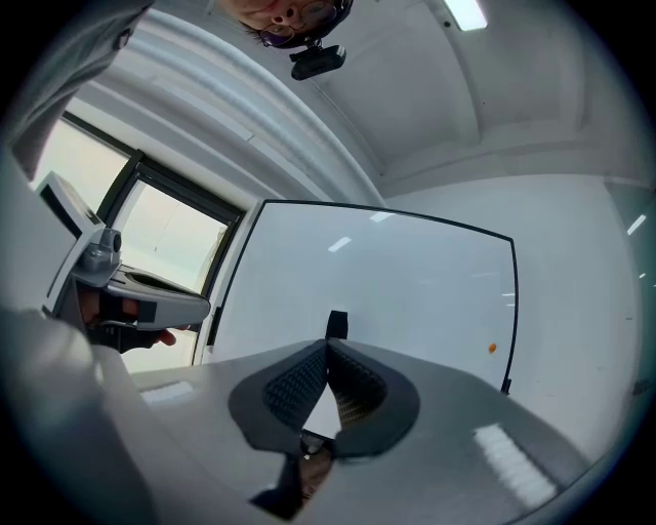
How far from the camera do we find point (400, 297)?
19.35 inches

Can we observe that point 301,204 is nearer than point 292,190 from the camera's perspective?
Yes

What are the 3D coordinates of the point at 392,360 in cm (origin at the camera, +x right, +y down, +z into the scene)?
(3.3, 5.2, 6.9)

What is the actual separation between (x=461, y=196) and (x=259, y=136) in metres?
1.561

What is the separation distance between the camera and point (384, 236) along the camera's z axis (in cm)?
57.7

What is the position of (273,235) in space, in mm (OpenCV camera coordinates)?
(-257, -113, 687)

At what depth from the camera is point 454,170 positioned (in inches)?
44.48

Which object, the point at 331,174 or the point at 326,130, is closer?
the point at 326,130

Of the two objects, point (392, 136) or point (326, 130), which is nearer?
point (326, 130)

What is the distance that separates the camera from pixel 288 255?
63.3cm

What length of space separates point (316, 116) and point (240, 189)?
0.635m

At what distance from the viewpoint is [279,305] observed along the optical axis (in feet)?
1.869

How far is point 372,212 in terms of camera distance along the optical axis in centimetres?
62.4

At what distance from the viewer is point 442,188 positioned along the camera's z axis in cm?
118.2

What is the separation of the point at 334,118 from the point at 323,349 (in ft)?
7.173

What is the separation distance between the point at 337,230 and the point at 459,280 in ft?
1.666

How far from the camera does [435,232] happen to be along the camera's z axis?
54.1 centimetres

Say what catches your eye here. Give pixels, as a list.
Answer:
- eraser (336, 324)
